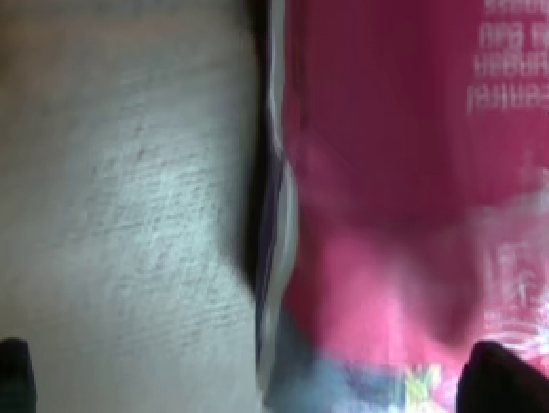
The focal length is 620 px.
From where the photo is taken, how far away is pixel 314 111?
9.6 centimetres

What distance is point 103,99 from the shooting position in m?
0.127

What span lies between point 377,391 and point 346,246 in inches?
1.12

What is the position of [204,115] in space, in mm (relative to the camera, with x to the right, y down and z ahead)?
(-16, -20, 134)

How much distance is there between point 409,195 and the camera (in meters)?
0.097

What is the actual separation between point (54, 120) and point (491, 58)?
0.283 feet

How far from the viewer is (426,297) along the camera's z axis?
10.4 cm

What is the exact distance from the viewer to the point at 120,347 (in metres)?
0.163

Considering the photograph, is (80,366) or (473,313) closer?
(473,313)

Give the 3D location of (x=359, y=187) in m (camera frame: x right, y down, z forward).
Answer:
(0.013, -0.003, 0.098)

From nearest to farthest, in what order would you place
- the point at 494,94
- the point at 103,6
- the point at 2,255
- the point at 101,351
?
the point at 494,94, the point at 103,6, the point at 2,255, the point at 101,351

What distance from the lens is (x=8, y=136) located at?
0.413ft

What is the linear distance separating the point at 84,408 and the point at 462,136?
5.12 inches

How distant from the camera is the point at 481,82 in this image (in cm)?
8.9

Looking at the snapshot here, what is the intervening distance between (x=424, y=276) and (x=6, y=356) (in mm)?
66

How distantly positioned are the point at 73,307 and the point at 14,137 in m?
0.047

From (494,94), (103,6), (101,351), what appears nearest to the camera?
(494,94)

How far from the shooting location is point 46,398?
166 mm

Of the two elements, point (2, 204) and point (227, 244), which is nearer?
point (2, 204)

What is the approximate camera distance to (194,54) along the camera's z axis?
126mm

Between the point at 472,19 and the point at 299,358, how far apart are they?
0.066 m

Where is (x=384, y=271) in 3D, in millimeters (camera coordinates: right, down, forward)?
(18, 10, 103)

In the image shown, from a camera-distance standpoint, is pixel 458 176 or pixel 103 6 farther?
pixel 103 6
